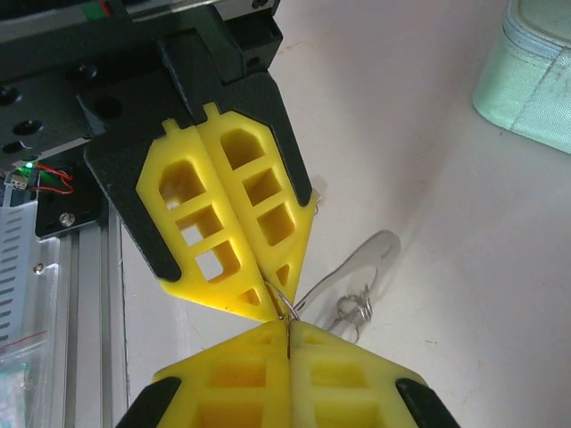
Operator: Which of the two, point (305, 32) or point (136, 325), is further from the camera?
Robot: Point (305, 32) is deeper.
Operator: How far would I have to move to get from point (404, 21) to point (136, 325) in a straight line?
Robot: Somewhere around 17.0 in.
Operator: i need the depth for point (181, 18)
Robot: Roughly 3.4 in from the viewpoint.
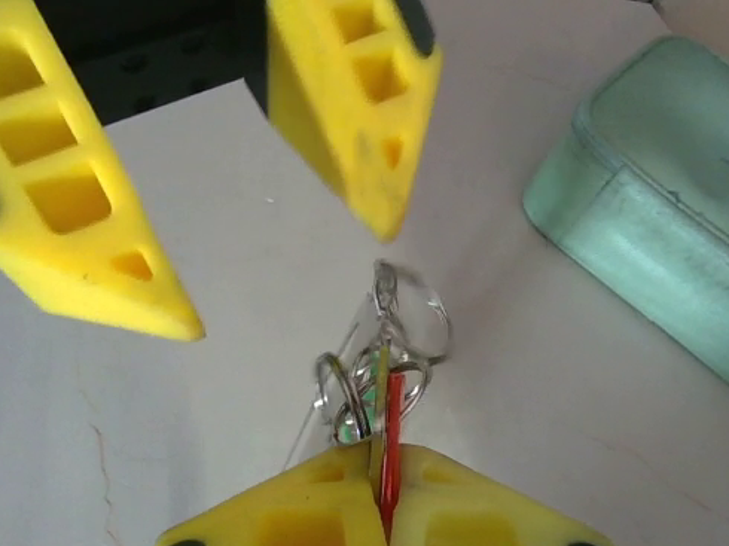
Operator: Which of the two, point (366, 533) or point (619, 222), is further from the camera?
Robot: Point (619, 222) is deeper.
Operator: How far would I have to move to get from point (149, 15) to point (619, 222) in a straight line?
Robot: Somewhere around 13.2 in.
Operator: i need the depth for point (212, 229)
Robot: Roughly 14.4 in from the viewpoint.
